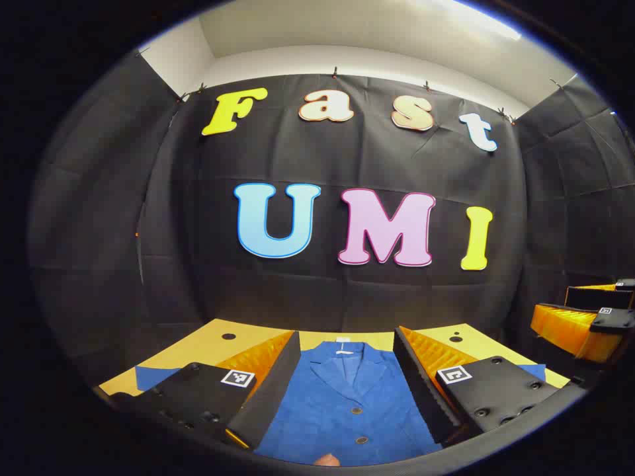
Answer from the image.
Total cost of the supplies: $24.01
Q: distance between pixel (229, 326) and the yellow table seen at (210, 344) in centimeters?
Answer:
Roughly 16.9 centimetres
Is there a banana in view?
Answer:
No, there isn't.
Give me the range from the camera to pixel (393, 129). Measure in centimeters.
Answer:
Roughly 74.3 centimetres
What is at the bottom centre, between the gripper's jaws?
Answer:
It is a blue jacket with buttons.
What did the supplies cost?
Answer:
$24.01
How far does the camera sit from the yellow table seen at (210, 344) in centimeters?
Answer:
Roughly 56.6 centimetres
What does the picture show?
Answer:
A fisheye view from a gripper shows a blue jacket lying on a yellowish table, with colourful letters on a black curtain behind it.
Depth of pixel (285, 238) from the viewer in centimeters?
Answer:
Roughly 76.3 centimetres
